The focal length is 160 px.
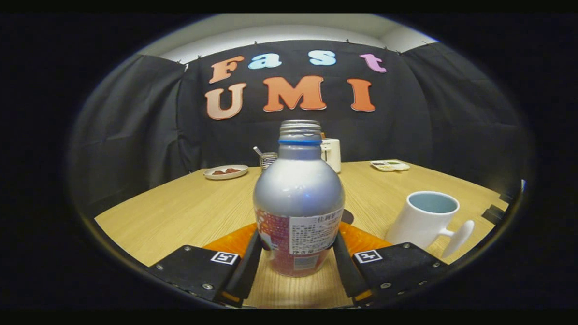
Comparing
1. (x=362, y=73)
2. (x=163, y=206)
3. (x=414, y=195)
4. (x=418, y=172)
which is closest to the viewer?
(x=414, y=195)

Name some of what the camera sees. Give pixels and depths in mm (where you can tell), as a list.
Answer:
- cup (426, 219)
- bottle (298, 199): 86 mm
- worktop (171, 214): 279 mm

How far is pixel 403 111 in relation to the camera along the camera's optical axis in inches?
27.72

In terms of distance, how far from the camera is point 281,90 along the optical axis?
773 millimetres

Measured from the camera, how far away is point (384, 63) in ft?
2.117

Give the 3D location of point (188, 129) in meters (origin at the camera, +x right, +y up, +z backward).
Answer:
(-0.634, 0.248, -0.839)

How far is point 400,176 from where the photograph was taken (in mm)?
446

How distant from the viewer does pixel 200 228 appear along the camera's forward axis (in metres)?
0.227

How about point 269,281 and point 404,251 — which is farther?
point 269,281

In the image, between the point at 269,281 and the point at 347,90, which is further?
the point at 347,90

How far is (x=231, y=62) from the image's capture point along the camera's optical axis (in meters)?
0.750

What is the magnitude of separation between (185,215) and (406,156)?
1.059 meters

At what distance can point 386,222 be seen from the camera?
0.693ft

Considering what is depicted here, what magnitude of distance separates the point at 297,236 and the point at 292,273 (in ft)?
0.209

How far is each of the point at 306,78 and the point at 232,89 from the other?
42.3 centimetres

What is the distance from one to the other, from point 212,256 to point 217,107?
0.956 meters

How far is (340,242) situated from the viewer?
96 mm

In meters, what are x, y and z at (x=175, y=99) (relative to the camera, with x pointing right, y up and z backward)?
(-0.768, 0.497, -0.785)
